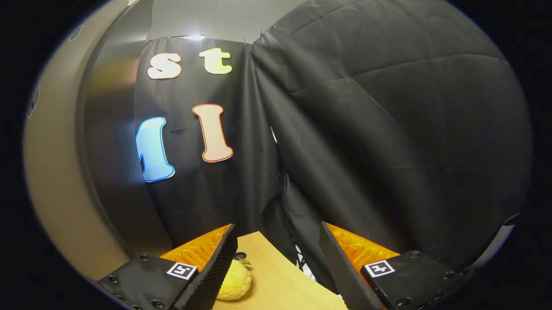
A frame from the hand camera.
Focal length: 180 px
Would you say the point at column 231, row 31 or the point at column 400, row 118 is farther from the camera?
the point at column 231, row 31
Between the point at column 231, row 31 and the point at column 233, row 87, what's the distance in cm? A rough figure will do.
70 cm
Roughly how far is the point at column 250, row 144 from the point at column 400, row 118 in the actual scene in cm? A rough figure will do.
69 cm
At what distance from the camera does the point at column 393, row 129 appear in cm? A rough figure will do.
43 cm
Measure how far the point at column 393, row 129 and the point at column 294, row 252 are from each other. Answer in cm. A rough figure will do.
96 cm
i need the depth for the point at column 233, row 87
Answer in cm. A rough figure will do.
86 cm
